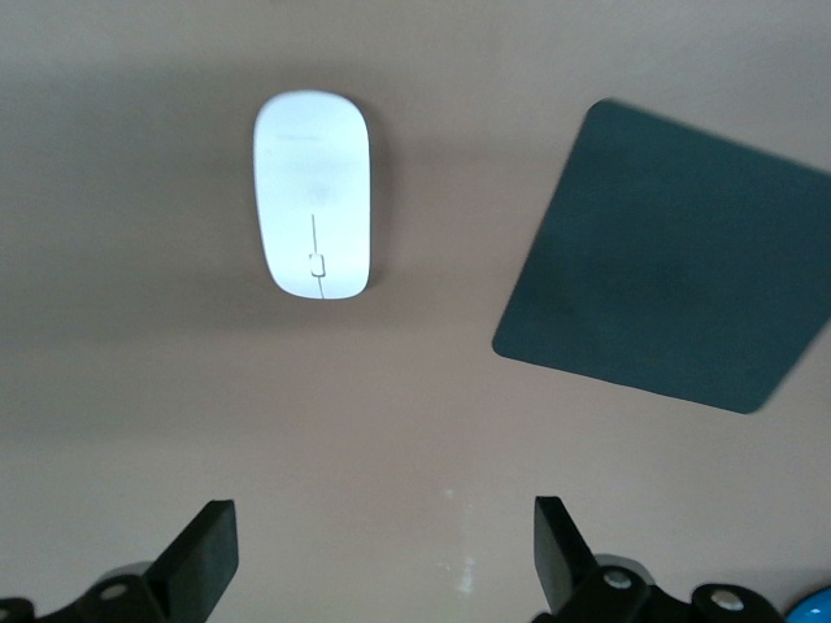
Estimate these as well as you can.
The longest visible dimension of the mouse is 4 in.
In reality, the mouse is 2 in wide.
